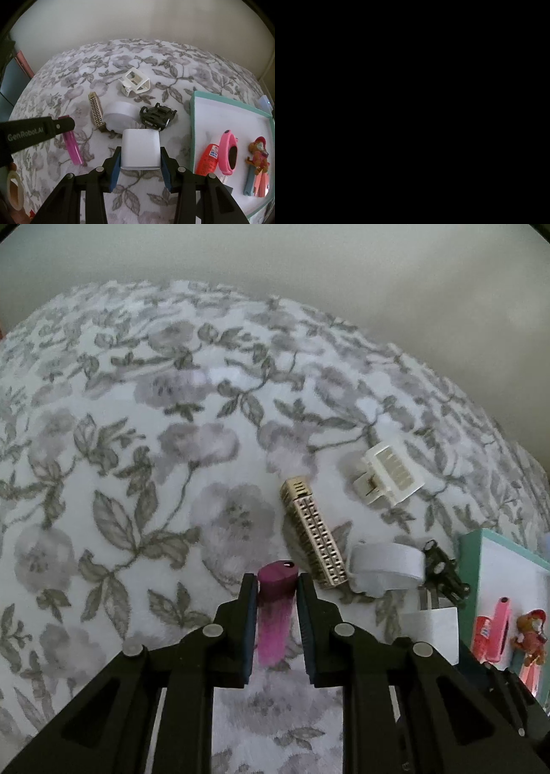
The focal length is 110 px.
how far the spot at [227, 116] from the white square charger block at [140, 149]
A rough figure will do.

About 183 millimetres, straight-line.

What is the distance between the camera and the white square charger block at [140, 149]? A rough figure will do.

102 millimetres.

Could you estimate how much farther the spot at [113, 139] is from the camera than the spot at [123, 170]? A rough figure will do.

by 23 millimetres

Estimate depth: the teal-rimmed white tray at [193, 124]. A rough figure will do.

I'd estimate 134 millimetres.

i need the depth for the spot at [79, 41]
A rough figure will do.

About 404 millimetres.

